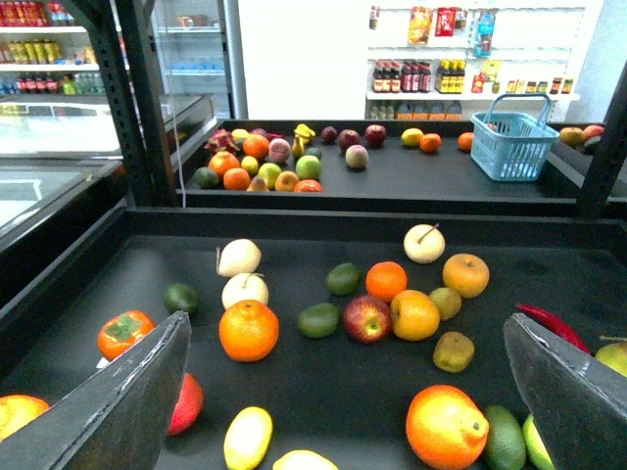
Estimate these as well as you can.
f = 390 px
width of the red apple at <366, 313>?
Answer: 8cm
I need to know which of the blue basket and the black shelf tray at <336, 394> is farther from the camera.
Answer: the blue basket
